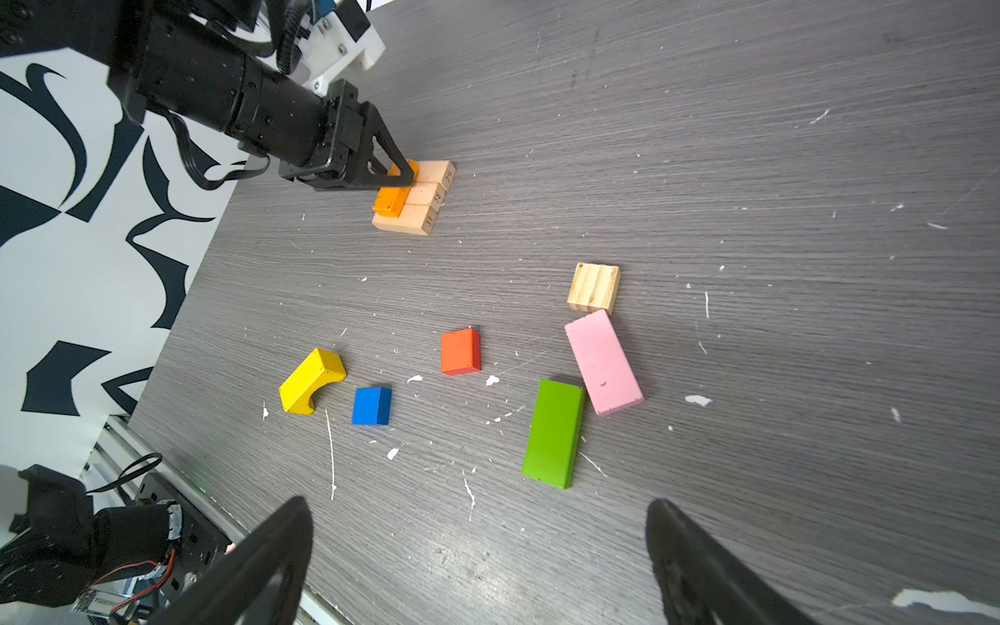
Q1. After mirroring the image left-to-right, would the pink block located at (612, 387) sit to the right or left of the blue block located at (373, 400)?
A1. left

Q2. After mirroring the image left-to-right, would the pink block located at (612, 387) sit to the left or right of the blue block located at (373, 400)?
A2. left

